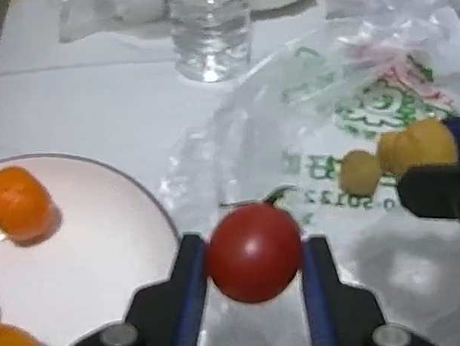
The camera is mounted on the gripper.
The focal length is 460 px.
**The red tomato at x=255, y=252 wider than 4.9 centimeters? True or false?**
false

**Does sliding the red tomato at x=255, y=252 across to the yellow-green fruit at x=359, y=174 bring it closer to the camera or take it farther from the camera?**
farther

**Locate the red tomato at x=255, y=252 first; is the white plate at x=64, y=286 on its left or right side in the image?**
left

